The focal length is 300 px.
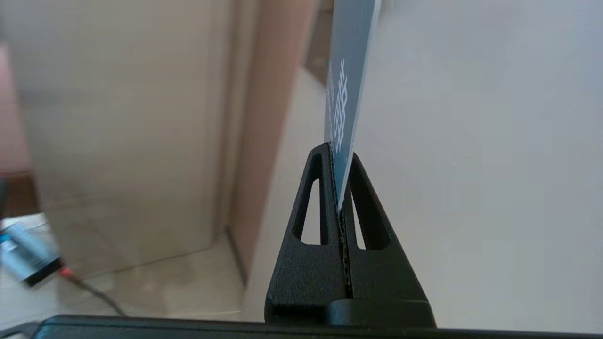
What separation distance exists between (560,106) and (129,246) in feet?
3.429

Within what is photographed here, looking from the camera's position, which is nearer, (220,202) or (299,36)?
(299,36)

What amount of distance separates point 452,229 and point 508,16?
0.559ft

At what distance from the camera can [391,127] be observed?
312mm

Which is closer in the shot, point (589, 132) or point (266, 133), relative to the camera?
point (589, 132)

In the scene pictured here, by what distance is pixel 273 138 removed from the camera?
70.6 centimetres

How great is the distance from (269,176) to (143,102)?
12.90 inches

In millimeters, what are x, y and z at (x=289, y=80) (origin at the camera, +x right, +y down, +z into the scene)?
(-25, -179, 605)

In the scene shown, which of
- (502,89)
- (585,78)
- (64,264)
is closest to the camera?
(585,78)

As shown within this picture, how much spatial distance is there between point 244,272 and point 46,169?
2.050ft

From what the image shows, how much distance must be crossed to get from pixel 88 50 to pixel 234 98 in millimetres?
348

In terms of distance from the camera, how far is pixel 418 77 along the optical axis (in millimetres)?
274

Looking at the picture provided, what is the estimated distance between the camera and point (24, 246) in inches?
35.52

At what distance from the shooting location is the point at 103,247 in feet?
2.876

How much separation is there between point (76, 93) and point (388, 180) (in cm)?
62.3

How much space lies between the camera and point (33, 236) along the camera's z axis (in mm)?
933

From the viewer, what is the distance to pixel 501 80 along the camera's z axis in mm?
214

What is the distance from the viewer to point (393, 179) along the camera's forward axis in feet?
1.058

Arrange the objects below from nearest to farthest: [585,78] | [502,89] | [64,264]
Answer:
[585,78] → [502,89] → [64,264]

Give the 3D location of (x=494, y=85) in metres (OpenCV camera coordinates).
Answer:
(0.140, -0.062, 0.219)

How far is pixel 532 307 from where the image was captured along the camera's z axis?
0.221m

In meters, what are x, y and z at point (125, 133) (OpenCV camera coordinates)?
(-0.406, -0.086, 0.691)
